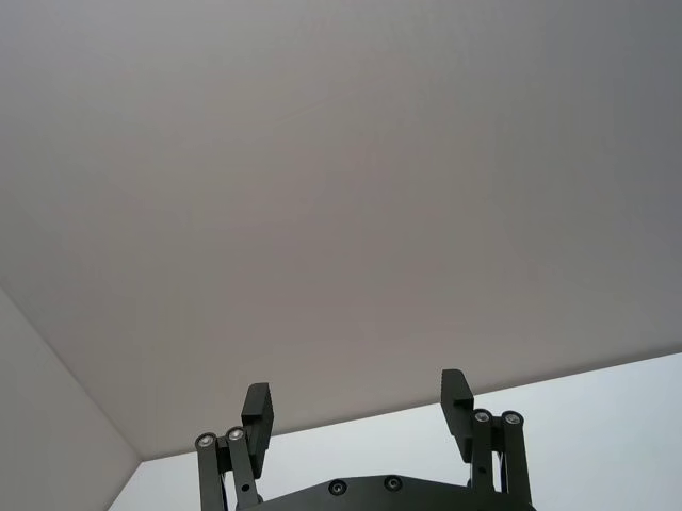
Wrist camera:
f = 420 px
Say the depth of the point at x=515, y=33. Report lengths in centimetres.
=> 31.8
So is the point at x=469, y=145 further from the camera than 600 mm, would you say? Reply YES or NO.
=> NO.
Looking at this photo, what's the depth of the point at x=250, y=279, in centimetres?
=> 42.6
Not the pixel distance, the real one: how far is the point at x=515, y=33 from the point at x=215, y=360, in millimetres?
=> 425
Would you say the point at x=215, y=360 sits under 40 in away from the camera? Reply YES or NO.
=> YES.
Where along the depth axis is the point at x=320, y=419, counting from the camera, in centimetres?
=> 48.4
